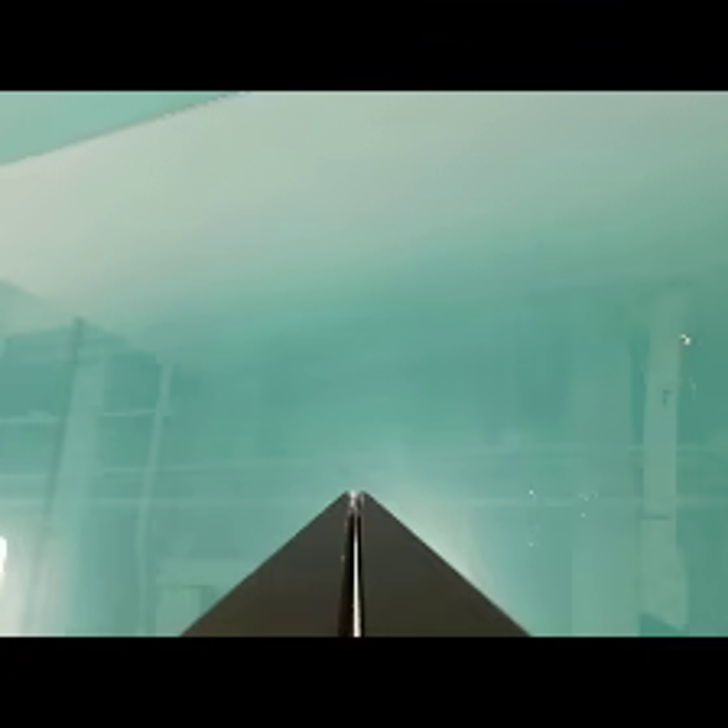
Find the distance between the spot at (x=430, y=167) and the spot at (x=615, y=290). (Unit: inches)
=> 6.1 inches.
Distance, the spot at (x=359, y=190) to the spot at (x=339, y=303) (inches)?
=> 3.4 inches.
What's the z-distance of the spot at (x=359, y=190) from the camera (inches)?
=> 20.5 inches.
How far back from the lens is the spot at (x=339, y=303) (inches)?
=> 19.8 inches.
I'm wondering how far the spot at (x=593, y=508) is from the spot at (x=557, y=190). (Unit: inches)
=> 7.6 inches.
